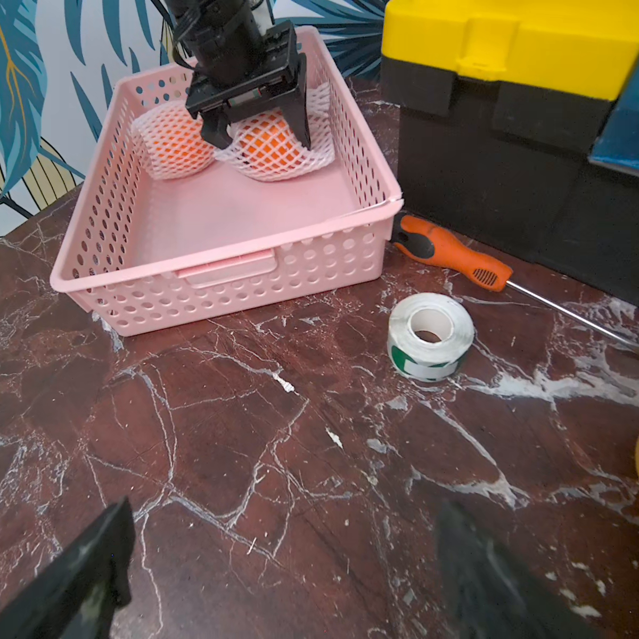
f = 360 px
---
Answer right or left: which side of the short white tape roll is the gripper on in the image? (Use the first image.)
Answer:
left
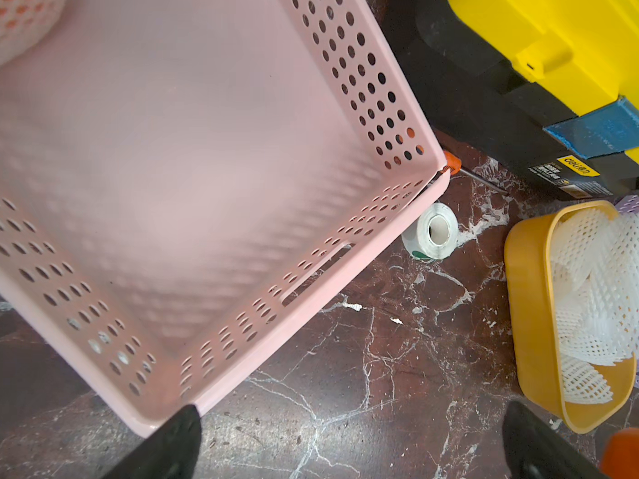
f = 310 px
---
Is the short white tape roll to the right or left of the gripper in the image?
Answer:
right
